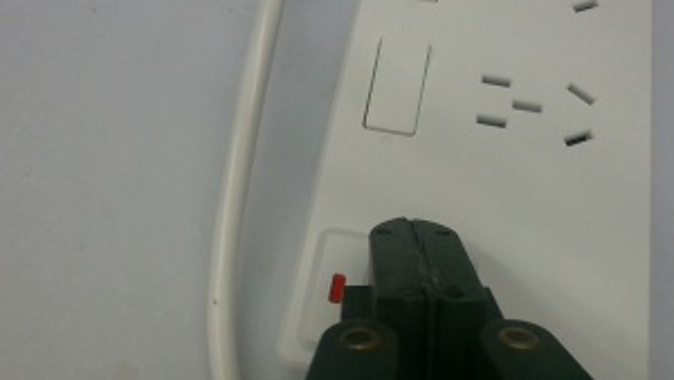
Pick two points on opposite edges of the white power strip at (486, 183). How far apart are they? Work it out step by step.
True span: about 8.4 cm
Opposite edges: (320, 179), (648, 187)
Span in the image = sqrt((648 - 320)^2 + (187 - 179)^2) = 328 px
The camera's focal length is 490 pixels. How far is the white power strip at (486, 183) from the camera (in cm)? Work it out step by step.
Depth = focal length * true span / span in the image = 490 * 8.4 / 328 = 12.5 cm
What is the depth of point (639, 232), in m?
0.120
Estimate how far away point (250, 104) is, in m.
0.128
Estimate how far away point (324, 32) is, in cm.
16.5
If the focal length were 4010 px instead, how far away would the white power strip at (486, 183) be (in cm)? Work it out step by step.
Depth = focal length * true span / span in the image = 4010 * 8.4 / 328 = 102.7 cm
